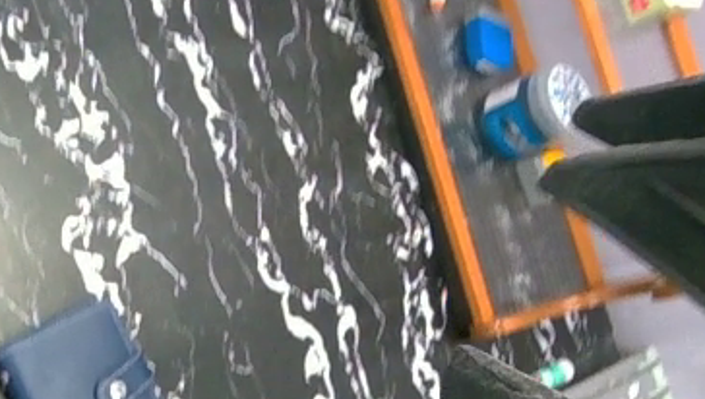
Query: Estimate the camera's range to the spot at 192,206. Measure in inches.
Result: 22 inches or so.
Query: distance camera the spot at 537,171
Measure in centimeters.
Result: 79 centimeters, roughly.
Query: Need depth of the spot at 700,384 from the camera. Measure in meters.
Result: It's 0.87 meters away.
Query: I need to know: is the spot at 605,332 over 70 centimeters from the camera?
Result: Yes
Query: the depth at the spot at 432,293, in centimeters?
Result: About 70 centimeters.
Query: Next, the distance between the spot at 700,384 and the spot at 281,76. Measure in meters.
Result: I'd say 0.52 meters.
